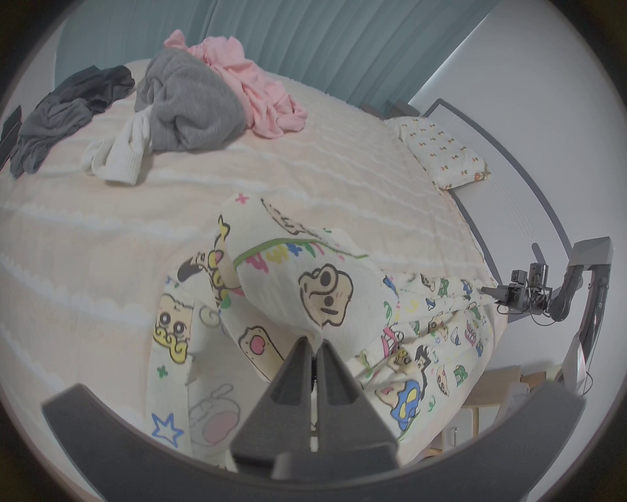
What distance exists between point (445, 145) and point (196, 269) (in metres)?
1.249

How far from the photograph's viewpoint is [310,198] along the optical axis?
221mm

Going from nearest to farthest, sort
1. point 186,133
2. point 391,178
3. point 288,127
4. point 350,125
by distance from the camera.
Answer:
1. point 186,133
2. point 288,127
3. point 391,178
4. point 350,125

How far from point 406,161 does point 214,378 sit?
850mm

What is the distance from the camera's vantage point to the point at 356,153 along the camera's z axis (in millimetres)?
386

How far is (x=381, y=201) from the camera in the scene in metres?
0.311

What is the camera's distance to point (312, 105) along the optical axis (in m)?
0.490

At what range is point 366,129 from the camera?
618mm

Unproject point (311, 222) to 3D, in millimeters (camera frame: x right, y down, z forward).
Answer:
(-2, -35, 202)

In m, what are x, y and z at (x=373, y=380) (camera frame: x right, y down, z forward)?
(0.052, 0.110, 0.118)

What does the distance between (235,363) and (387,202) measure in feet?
1.160

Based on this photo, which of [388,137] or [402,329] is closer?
[402,329]

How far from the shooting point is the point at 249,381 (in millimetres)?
102

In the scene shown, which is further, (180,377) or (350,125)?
(350,125)

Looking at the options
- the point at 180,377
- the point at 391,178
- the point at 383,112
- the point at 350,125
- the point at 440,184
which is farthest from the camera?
the point at 383,112

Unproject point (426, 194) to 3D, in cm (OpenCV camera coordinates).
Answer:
(40.7, -20.2, 51.5)

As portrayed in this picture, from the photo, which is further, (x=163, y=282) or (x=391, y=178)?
(x=391, y=178)

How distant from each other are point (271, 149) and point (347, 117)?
1.941 ft

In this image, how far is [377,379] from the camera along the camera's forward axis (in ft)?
0.382

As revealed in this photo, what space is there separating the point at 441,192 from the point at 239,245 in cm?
95.3

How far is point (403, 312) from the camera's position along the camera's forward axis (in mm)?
160

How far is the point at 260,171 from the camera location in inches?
8.12

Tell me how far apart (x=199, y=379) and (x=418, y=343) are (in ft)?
0.701
